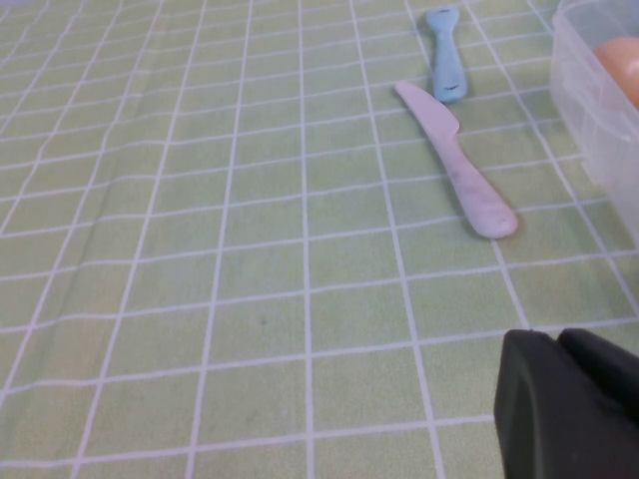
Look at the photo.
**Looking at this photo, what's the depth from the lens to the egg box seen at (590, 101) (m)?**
Looking through the camera, the egg box seen at (590, 101) is about 0.336m away.

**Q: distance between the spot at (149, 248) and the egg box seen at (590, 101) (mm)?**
The direct distance between the spot at (149, 248) and the egg box seen at (590, 101) works out to 269mm.

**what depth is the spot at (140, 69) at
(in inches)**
The spot at (140, 69) is at a depth of 22.5in.

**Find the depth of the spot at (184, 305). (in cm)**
The range from the camera to the spot at (184, 305) is 33.4cm.

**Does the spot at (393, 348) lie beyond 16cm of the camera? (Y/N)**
Y

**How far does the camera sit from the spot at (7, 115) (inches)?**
Along the camera's viewing axis, the spot at (7, 115) is 21.6in out.

